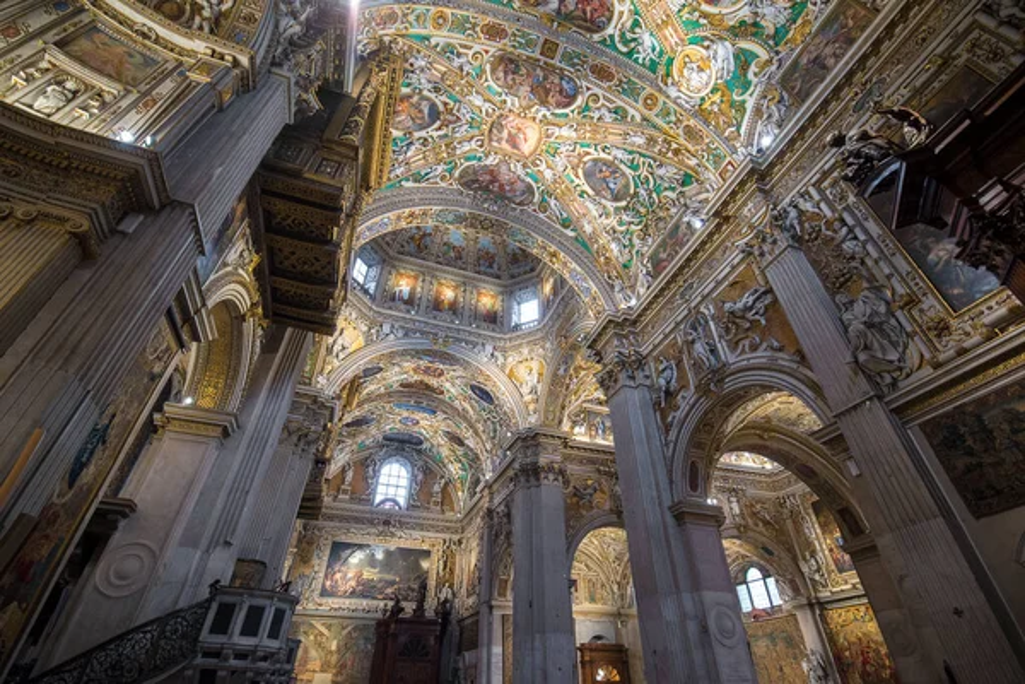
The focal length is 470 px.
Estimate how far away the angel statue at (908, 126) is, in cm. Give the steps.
Opposite edges: (883, 106), (919, 145)
Physical size ≈ 34.6 cm
Size in pixels = √((919 - 883)² + (145 - 106)²) = 53 px
Distance = focal length · physical size / size in pixels = 470 · 34.6 / 53 = 306.8 cm
